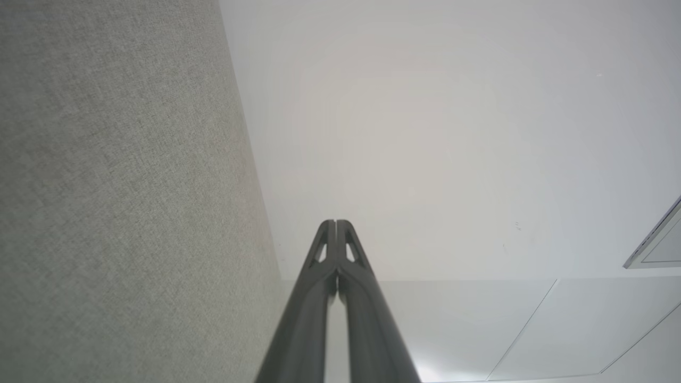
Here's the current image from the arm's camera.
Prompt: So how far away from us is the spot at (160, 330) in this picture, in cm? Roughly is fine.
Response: 19

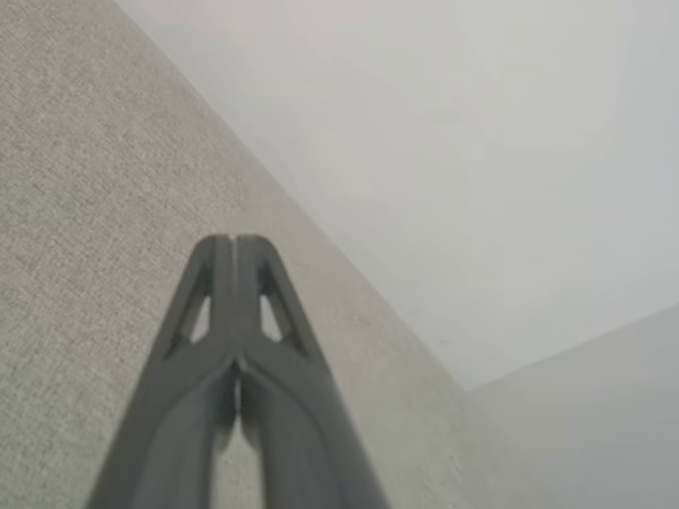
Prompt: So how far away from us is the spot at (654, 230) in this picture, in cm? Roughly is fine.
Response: 76

